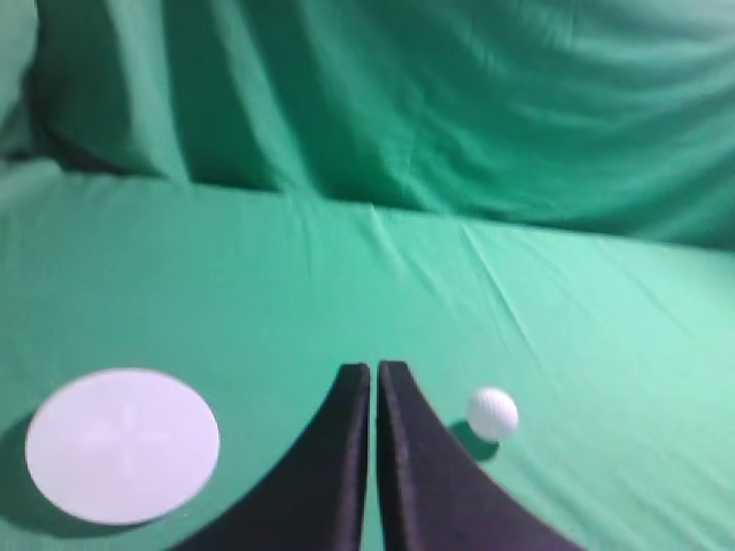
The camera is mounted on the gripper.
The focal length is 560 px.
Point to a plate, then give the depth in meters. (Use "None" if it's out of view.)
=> (122, 444), 0.371 m
